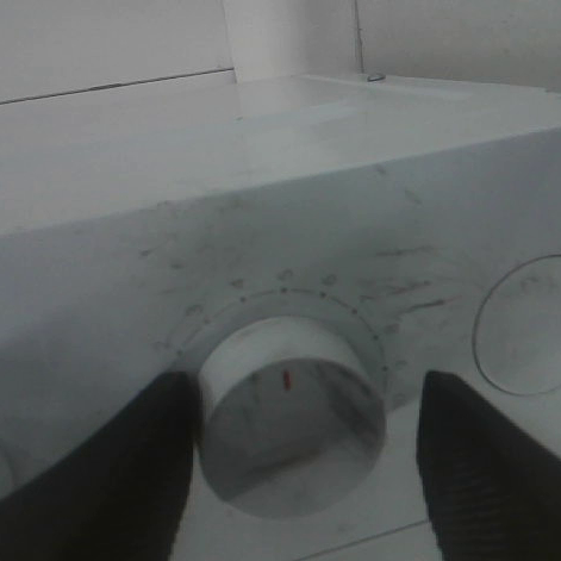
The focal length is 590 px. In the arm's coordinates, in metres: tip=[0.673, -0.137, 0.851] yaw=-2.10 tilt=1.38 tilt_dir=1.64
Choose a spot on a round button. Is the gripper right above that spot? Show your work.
Round button: pixel (541, 322)
Spot straight below the gripper: (300, 417)
Offset right in the image ≈ -0.010 m (as if seen from straight overhead; perspective puts the point's pixel right of the landing spot)
Offset up in the image ≈ -0.002 m
Image right, in the arm's axes = (cos(yaw), sin(yaw)) = (cos(-2.10), sin(-2.10)) = (-0.505, -0.863)
Image up, in the arm's axes = (-sin(yaw), cos(yaw)) = (0.863, -0.505)
Move = offset right × image right + offset up × image up = -0.010 × (-0.505, -0.863) + (-0.002) × (0.863, -0.505) = (0.003, 0.010) m
Target = tip + move = (0.673, -0.137) + (0.003, 0.010) = (0.676, -0.127) m
Distance to move = √(0.003² + 0.010²) = 0.010 m
Lined up (within 0.02 m)? 0.010 < 0.02, so yes
